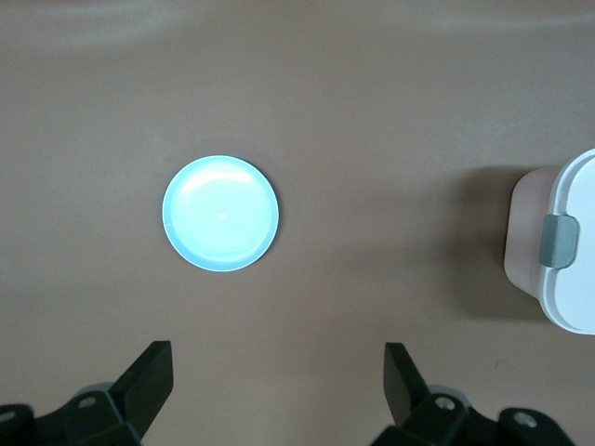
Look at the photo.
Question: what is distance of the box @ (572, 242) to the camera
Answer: 43.7 cm

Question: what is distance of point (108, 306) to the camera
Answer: 61.2 cm

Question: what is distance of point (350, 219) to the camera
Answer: 59.2 cm

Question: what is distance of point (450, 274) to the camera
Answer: 60.3 cm

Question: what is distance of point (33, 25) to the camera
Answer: 55.8 cm

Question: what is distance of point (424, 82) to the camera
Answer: 56.5 cm

